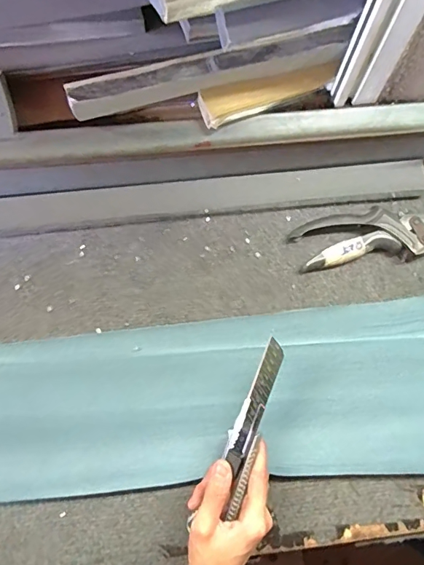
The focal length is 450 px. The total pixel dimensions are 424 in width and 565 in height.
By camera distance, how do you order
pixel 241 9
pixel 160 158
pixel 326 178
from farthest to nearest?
pixel 326 178 > pixel 160 158 > pixel 241 9

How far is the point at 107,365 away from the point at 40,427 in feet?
0.264

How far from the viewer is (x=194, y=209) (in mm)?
519

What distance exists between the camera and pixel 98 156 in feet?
1.508

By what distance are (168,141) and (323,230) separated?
0.654ft

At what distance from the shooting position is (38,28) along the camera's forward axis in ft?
1.375

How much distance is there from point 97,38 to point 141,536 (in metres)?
0.478

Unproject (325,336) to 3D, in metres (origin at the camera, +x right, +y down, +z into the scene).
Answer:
(0.114, 0.054, 0.451)

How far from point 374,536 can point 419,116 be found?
17.11 inches

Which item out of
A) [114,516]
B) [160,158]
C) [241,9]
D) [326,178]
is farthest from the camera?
[326,178]

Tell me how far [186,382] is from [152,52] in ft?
1.048

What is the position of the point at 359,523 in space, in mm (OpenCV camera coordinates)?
(143, 234, 436)

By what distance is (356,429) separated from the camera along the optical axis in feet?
1.417

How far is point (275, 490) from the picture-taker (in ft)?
1.436

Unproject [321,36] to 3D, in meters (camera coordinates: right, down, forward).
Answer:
(0.105, -0.235, 0.428)

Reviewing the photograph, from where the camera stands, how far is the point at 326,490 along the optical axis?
443 mm

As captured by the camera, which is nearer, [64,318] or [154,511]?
[154,511]

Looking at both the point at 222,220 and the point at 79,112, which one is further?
the point at 222,220

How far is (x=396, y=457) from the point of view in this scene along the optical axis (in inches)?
17.06

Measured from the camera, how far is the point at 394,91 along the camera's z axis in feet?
1.592

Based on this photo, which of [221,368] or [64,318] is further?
[64,318]

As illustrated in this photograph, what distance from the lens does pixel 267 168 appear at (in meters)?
0.516

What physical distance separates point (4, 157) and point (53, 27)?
13.3 centimetres
